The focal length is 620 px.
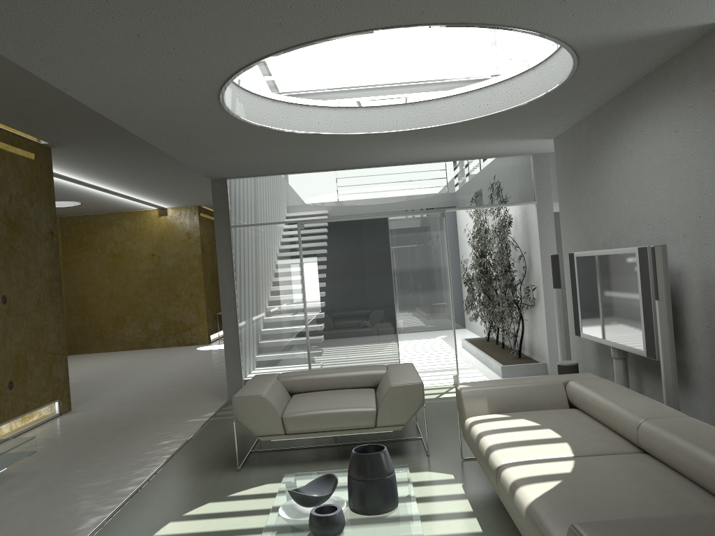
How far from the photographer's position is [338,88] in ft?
16.8

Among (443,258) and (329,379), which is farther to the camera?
(443,258)

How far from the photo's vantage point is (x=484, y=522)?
3.46m

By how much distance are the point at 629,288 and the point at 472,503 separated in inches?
77.6

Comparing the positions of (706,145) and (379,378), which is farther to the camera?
(379,378)

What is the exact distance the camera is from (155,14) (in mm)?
2826

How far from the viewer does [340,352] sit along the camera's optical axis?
7.44m

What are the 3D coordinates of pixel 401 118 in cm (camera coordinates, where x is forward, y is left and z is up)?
(562, -40, 135)

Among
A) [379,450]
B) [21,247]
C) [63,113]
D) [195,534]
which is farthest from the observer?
[21,247]

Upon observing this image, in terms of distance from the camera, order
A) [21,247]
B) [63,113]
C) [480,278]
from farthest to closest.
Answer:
[480,278] > [21,247] > [63,113]

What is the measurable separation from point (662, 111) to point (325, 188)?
13.3 feet

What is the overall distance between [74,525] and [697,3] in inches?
185

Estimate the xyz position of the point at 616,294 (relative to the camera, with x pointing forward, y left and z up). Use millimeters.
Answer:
(4748, -1989, -206)

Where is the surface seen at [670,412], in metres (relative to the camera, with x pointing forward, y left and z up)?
(3.26, -1.65, -0.76)

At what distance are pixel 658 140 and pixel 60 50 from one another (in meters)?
3.84

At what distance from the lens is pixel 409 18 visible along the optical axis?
3106 mm

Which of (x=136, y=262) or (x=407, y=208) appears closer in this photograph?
(x=407, y=208)

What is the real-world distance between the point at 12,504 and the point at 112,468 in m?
0.81

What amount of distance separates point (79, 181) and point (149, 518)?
7777 mm

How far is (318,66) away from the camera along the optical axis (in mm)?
4534

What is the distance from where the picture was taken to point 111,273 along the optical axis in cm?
1468

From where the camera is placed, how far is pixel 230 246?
295 inches

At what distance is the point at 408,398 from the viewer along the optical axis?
472cm
